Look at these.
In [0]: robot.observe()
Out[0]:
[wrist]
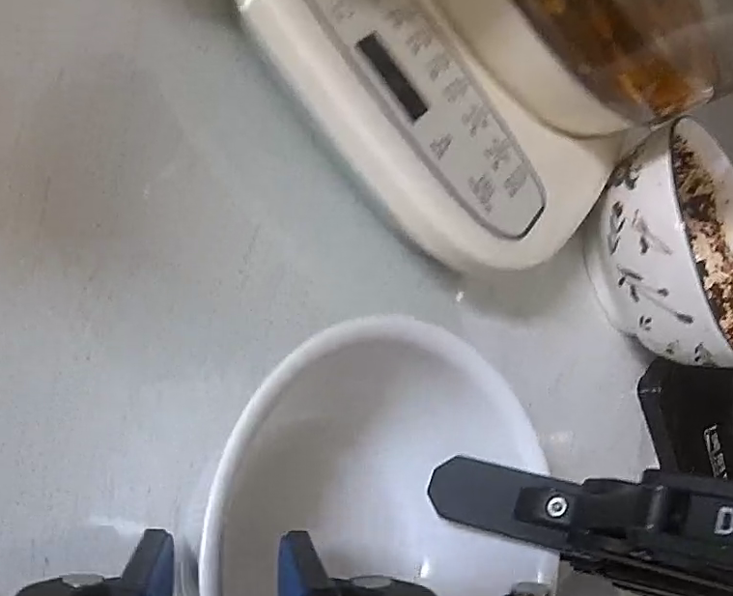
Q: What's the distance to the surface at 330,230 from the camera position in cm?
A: approx. 23.7 cm
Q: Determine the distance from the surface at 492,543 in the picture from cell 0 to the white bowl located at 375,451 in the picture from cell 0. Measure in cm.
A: approx. 4.4 cm
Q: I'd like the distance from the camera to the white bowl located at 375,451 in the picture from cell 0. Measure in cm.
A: approx. 19.7 cm
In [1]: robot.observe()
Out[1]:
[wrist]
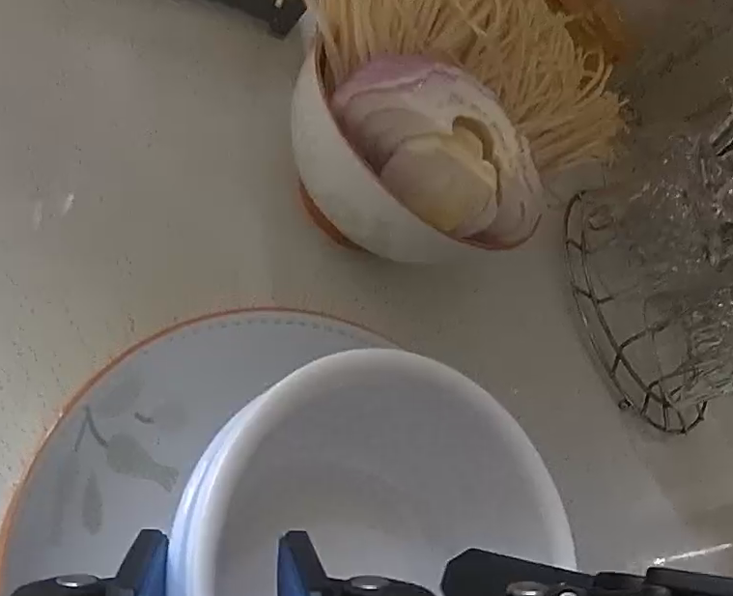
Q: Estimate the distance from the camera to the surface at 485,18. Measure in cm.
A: approx. 27.5 cm
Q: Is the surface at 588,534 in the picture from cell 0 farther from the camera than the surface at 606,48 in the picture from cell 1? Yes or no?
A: no
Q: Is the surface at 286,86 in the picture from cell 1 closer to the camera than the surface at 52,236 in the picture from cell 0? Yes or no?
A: no
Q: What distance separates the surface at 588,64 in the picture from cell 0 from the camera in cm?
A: approx. 24.5 cm
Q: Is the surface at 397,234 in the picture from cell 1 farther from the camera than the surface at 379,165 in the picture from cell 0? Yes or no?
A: yes
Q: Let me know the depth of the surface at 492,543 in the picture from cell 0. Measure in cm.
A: approx. 19.8 cm
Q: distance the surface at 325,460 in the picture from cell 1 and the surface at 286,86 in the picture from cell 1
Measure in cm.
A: approx. 21.5 cm
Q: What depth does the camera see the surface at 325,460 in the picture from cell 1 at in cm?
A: approx. 18.9 cm
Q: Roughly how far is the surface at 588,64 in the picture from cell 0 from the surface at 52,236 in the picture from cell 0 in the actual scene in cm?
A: approx. 19.0 cm
